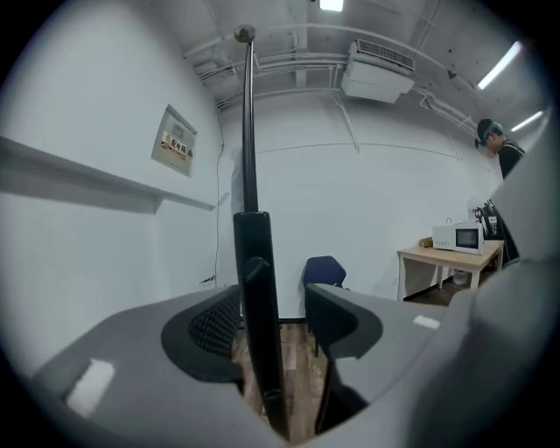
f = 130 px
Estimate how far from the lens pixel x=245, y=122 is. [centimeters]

It's roughly 15.1 cm from the lens.

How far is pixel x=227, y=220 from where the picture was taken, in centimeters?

Close to 157.6 cm.

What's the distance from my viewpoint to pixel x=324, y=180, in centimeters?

Around 149.9 cm.

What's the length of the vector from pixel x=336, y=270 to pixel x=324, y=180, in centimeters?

My estimate is 103.4 cm.

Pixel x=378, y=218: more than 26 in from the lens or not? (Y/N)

Y

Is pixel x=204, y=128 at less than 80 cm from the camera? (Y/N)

N

